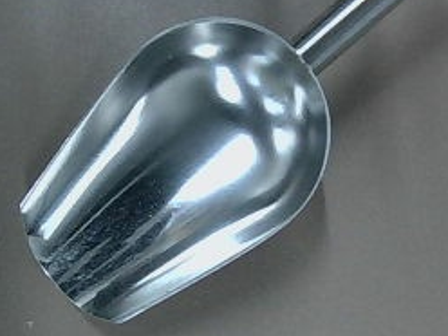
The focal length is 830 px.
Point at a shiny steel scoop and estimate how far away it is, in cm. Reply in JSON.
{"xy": [197, 156], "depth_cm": 36.2}
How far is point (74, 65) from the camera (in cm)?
38.9
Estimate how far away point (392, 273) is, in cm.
38.7
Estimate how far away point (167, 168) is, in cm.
36.1
